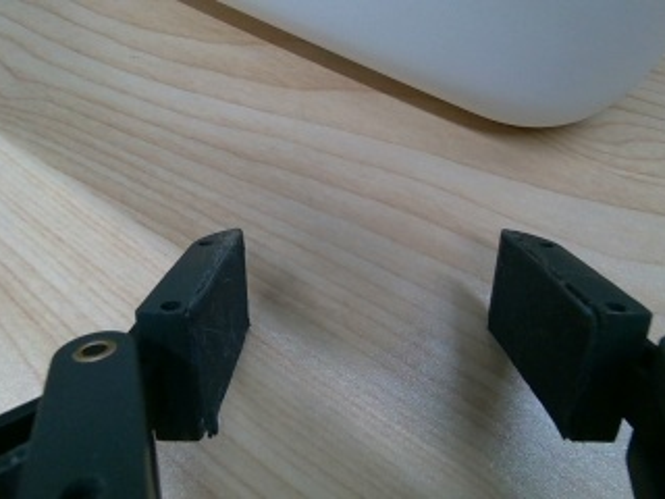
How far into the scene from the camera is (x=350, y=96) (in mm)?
142

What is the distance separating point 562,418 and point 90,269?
108 mm

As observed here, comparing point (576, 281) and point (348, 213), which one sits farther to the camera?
point (348, 213)

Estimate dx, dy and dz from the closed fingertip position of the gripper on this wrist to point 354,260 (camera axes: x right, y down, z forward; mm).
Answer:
(-4, -4, 2)

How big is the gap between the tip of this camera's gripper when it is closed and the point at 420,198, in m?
0.027

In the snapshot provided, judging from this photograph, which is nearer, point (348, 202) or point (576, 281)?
point (576, 281)

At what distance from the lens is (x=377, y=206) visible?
0.122 metres

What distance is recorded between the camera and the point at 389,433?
9.4 cm

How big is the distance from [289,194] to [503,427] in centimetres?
7.7

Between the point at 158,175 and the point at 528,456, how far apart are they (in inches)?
4.52

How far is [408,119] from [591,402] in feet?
0.313

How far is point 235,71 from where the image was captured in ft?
0.485

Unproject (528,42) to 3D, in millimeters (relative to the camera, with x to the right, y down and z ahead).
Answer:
(46, -48, 105)

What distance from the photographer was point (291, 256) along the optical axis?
115 millimetres

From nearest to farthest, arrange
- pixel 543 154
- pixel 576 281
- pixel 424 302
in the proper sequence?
pixel 576 281, pixel 424 302, pixel 543 154

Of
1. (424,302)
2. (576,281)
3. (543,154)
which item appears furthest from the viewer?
(543,154)

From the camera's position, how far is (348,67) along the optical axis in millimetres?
149

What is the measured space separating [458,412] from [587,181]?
2.99 inches

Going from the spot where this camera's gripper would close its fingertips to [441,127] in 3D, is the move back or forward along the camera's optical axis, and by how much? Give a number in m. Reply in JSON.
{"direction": "forward", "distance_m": 0.023}

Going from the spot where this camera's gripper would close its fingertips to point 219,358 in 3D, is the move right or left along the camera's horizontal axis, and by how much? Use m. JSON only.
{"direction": "left", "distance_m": 0.028}

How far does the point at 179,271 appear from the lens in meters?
0.076

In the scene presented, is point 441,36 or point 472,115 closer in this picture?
point 441,36

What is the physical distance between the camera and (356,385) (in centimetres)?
9.9

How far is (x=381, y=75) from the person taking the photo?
0.481 feet

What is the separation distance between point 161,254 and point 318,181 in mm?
46

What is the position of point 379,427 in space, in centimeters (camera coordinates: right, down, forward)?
(1.0, 3.7, 9.5)

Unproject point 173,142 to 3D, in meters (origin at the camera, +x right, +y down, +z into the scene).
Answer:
(-0.047, -0.032, 0.133)
